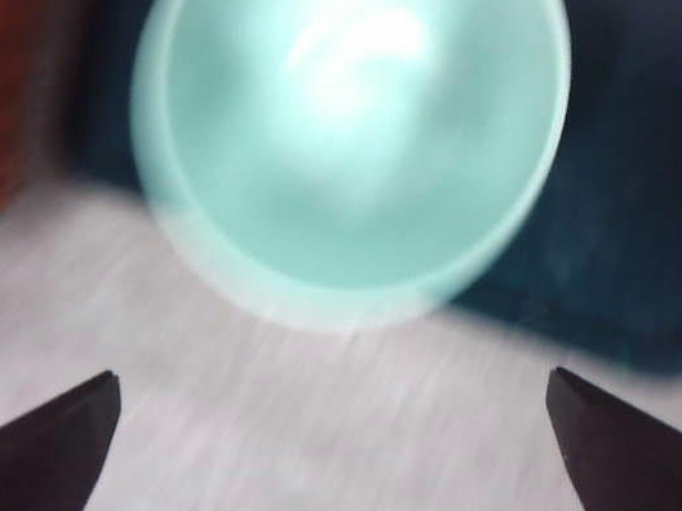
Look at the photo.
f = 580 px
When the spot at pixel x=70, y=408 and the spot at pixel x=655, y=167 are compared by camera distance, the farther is the spot at pixel x=655, y=167.
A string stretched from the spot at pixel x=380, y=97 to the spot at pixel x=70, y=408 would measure 143 millimeters.
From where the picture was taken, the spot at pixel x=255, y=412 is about 240 millimeters away.
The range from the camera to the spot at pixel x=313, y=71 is 201 millimeters.
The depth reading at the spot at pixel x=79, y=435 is 106 millimeters.
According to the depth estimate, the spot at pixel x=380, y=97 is 203 millimeters from the camera.
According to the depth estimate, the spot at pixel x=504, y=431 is 216 millimeters from the camera.
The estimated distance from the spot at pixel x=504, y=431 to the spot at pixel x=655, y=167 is 105 millimeters.
